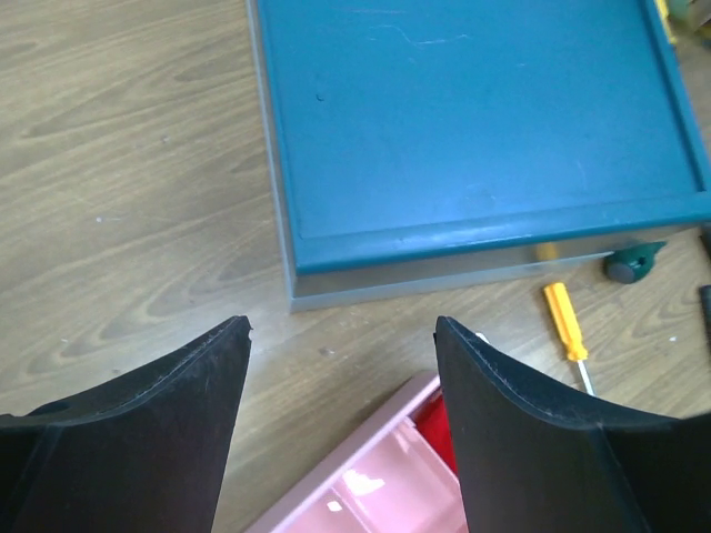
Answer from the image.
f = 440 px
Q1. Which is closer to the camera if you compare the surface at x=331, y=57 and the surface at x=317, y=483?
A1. surface at x=331, y=57

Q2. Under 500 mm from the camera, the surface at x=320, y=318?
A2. Yes

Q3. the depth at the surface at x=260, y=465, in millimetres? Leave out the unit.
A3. 316

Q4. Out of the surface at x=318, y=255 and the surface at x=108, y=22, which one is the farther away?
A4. surface at x=108, y=22

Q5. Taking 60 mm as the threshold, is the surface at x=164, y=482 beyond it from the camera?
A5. Yes

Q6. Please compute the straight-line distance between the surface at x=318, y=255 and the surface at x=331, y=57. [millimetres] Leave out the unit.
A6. 100

